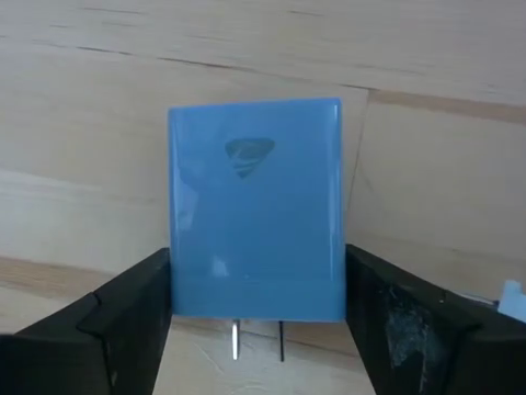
Tell me if the blue block located at (254, 151) would slide into a 0.07 m opening without touching the sides. (Y/N)
Answer: Y
Say the depth of the blue block located at (254, 151).
Answer: 0.092 m
